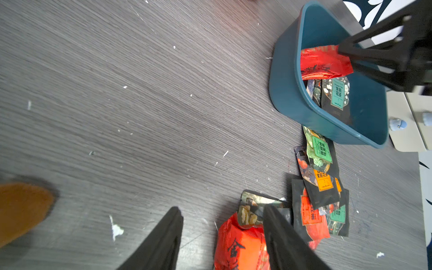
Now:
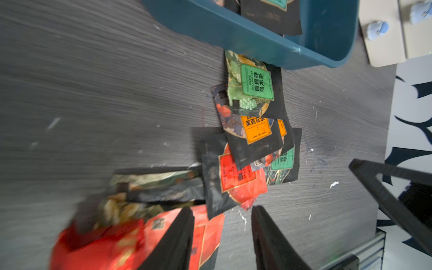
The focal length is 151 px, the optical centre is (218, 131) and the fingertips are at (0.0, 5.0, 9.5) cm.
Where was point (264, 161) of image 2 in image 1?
[328, 209]
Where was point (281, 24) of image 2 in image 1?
[340, 117]
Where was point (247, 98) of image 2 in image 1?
[317, 158]
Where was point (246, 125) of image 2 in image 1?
[317, 177]
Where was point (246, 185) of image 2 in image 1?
[316, 226]
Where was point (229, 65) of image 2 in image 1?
[305, 135]
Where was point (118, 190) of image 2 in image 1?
[247, 203]
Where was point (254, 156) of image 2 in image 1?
[323, 202]
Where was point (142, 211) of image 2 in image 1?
[258, 222]
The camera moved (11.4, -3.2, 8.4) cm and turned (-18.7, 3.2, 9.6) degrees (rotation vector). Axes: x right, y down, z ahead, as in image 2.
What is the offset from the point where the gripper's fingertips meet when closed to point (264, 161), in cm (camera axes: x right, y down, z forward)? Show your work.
Match in image 1: (328, 209)
Lens distortion: small
Without the rotation = (328, 209) rotated by (18.7, -3.2, -9.6) degrees = (313, 137)
Shift in x = 313 − 264 = 49 px
Pixels from centre = 313 − 218 = 95 px
Depth = (focal length × move right − pixels from centre × move ahead) / shift = (151 × 11.4 − 95 × 8.4) / 49 = (1721.4 − 798) / 49 = 923.4 / 49 = 18.8 cm
Right of the camera = (x − centre x) × depth / focal length = (264 − 218) × 18.8 / 151 = 5.7 cm
Down from the camera = (y − centre y) × depth / focal length = (161 − 131) × 18.8 / 151 = 3.7 cm
Offset = (right, down, depth) − fingertips = (5.7, 3.7, 18.8) − (0.0, 5.0, 9.5) = (5.7, -1.3, 9.3) cm
Between the fingers? no
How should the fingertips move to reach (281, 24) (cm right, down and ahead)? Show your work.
Match in image 1: (340, 117)
Lens distortion: small
Without the rotation = (340, 117) rotated by (18.7, -3.2, -9.6) degrees = (331, 44)
Shift in x = 331 − 281 = 50 px
Pixels from centre = 331 − 218 = 113 px
Depth = (focal length × move right − pixels from centre × move ahead) / shift = (151 × 11.4 − 113 × 8.4) / 50 = (1721.4 − 949.2) / 50 = 772.2 / 50 = 15.4 cm
Right of the camera ≈ 6.4 cm
Down from the camera ≈ -10.1 cm
Offset = (right, down, depth) − fingertips = (6.4, -10.1, 15.4) − (0.0, 5.0, 9.5) = (6.4, -15.1, 5.9) cm
Between the fingers? no
